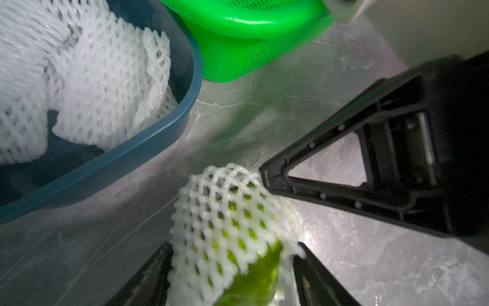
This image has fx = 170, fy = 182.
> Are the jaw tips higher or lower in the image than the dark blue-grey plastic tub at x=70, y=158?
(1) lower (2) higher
1
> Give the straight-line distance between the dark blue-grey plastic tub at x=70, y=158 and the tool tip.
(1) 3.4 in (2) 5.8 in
2
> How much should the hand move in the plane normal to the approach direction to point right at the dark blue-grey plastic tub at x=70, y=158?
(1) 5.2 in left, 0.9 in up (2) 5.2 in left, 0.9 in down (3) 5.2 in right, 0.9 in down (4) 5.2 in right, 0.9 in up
1
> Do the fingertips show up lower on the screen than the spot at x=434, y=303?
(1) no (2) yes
1
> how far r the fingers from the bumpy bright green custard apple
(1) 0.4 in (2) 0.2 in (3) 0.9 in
3
